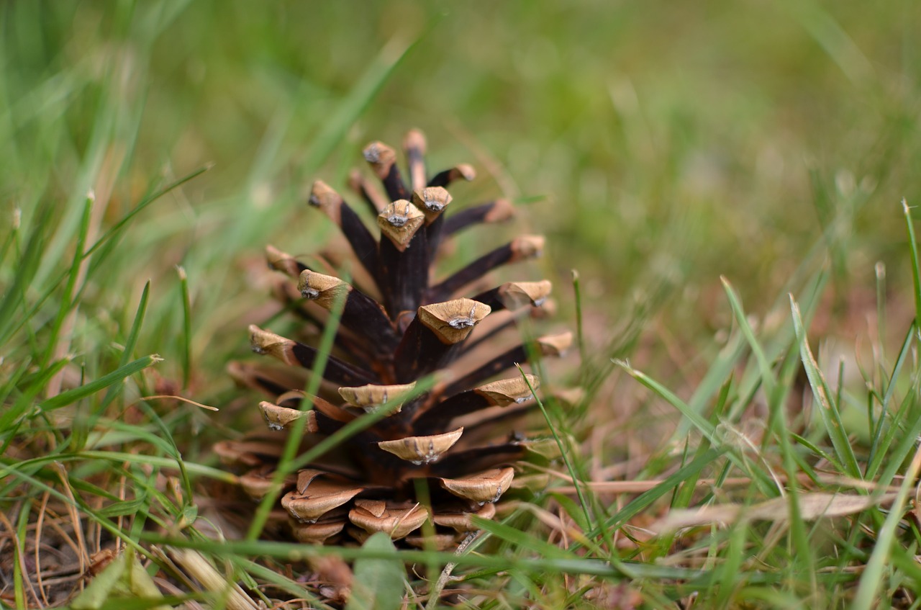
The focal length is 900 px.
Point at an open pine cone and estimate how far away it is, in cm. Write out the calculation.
Location: (392, 366)
Edge pixels: (367, 536), (422, 138)
Size in the image = sqrt((422 - 367)**2 + (536 - 138)**2) = 402 px
Actual size ~ 5.4 cm
Distance = focal length * actual size / size in the image = 900 * 5.4 / 402 = 12.1 cm
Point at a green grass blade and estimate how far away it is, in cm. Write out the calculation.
Location: (99, 383)
Edge pixels: (42, 408), (160, 356)
Size in the image = sqrt((160 - 42)**2 + (408 - 356)**2) = 129 px
Actual size ~ 1.6 cm
Distance = focal length * actual size / size in the image = 900 * 1.6 / 129 = 11.2 cm
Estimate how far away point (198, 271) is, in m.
0.154
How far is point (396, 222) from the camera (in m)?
0.115
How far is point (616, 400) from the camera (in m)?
0.154
